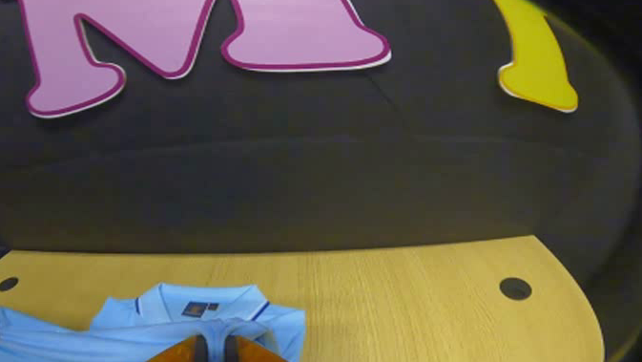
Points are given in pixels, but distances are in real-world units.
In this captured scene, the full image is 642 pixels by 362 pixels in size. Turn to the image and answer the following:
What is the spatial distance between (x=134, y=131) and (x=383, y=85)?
27.2cm

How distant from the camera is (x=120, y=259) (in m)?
0.435

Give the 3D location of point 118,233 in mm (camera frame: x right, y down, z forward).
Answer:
(-299, 82, 393)

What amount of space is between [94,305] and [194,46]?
0.417 metres

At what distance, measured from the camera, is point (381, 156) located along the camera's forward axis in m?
0.369

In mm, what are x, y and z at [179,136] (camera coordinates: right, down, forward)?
(-146, -60, 313)

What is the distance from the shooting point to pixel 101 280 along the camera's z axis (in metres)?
0.386

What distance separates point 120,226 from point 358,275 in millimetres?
351

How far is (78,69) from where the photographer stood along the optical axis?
0.236m

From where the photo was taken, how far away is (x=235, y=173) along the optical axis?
0.355 metres

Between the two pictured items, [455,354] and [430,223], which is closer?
[455,354]

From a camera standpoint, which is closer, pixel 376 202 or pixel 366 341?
pixel 366 341

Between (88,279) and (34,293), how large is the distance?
0.395 feet

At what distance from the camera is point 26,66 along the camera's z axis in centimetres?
21.1

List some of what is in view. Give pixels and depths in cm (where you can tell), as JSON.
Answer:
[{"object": "collar", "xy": [197, 305], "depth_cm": 35.4}, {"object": "table", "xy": [441, 345], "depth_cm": 27.8}, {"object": "shirt", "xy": [59, 354]}]

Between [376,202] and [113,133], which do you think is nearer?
[113,133]

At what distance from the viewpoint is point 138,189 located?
1.133ft

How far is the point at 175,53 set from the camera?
0.850 ft
